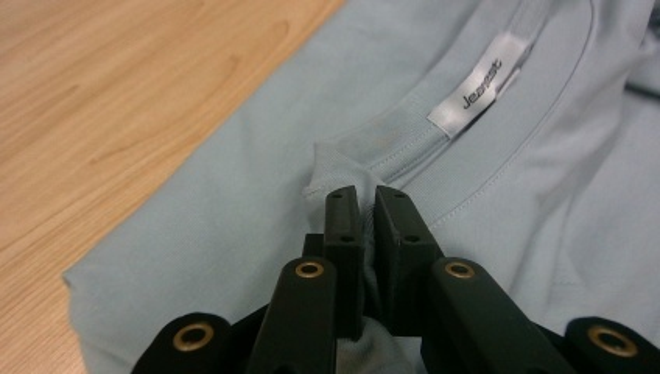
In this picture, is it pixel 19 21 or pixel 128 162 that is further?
pixel 19 21

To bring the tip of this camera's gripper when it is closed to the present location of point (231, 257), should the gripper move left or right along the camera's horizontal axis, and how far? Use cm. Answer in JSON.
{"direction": "left", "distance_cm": 4.8}

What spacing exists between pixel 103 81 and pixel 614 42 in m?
0.28

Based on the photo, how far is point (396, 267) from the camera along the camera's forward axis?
0.07 meters

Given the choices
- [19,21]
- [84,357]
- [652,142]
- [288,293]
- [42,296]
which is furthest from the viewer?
[19,21]

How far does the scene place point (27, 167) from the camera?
17.0 cm

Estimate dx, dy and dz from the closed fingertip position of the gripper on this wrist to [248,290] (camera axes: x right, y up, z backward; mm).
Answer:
(-39, -30, -6)

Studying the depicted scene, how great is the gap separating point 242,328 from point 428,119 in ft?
0.43

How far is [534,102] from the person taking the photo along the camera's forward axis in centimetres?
16.0

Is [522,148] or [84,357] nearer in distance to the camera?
[84,357]

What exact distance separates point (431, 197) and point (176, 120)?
137mm

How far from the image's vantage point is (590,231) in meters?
0.13

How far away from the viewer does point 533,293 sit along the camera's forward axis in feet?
0.36

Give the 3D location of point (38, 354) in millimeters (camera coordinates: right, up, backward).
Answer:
(-110, -63, -126)

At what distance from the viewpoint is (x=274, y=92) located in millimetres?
181

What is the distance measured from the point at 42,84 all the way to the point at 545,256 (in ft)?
0.90

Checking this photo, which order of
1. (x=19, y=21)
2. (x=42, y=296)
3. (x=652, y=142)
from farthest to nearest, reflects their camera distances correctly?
(x=19, y=21), (x=652, y=142), (x=42, y=296)

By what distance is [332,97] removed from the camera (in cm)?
17.8

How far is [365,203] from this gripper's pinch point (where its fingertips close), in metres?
0.007

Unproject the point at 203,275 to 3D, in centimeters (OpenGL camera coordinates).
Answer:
(-4.6, -3.2, -12.3)

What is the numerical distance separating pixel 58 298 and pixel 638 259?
22.2 cm

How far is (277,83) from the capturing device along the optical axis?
184 millimetres

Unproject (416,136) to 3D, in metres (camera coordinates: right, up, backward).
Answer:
(0.041, 0.023, -0.156)

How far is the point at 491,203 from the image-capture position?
0.409 feet

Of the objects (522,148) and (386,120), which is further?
(386,120)

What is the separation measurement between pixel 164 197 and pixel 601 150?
201 millimetres

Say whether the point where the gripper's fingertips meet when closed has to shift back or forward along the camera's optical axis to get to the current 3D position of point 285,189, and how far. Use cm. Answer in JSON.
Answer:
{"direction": "forward", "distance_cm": 3.8}
